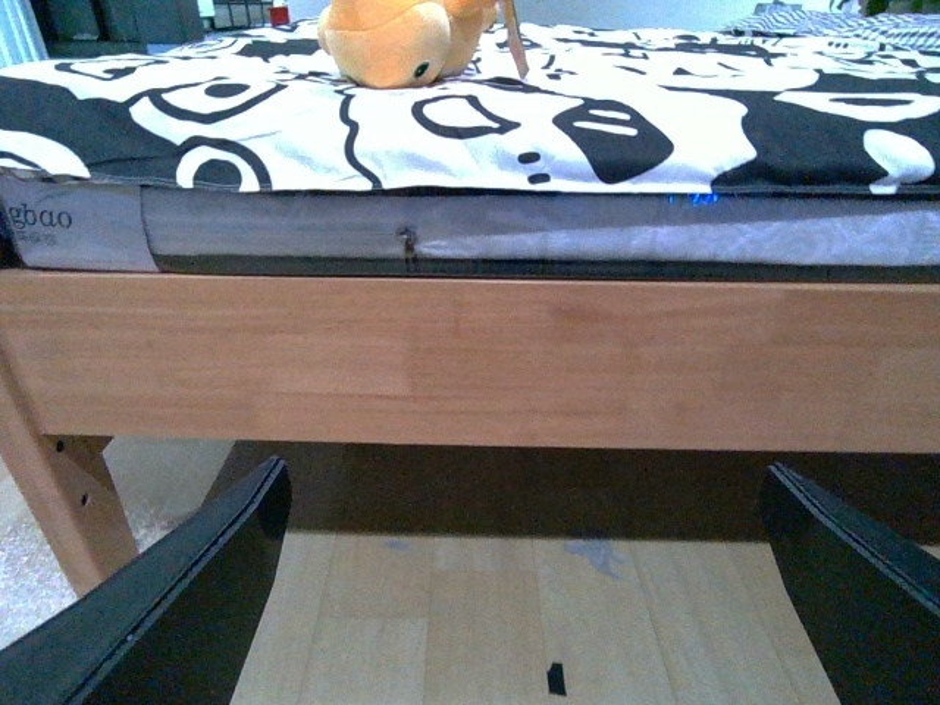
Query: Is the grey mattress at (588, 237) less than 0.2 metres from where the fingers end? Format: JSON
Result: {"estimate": false}
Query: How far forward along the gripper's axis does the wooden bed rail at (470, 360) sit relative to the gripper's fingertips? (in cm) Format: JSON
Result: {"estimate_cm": 31.8}
